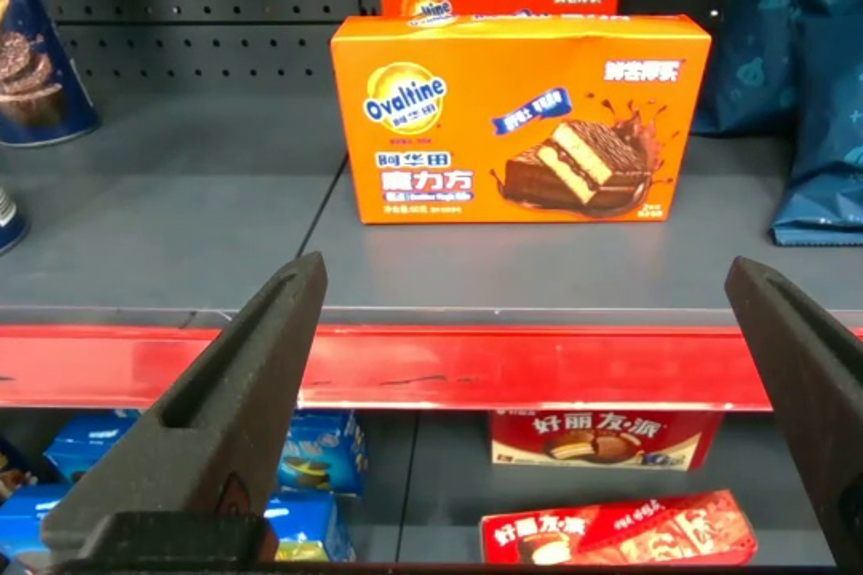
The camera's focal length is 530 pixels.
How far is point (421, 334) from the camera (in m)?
0.241
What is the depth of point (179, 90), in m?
0.470
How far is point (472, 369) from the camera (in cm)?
24.6
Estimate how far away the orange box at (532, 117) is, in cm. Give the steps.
Physical size ≈ 18.0 cm
Opposite edges: (345, 120), (691, 116)
Size in the image = √((691 - 345)² + (120 - 116)²) = 346 px
Distance from the camera = focal length × physical size / size in the image = 530 × 18.0 / 346 = 27.6 cm
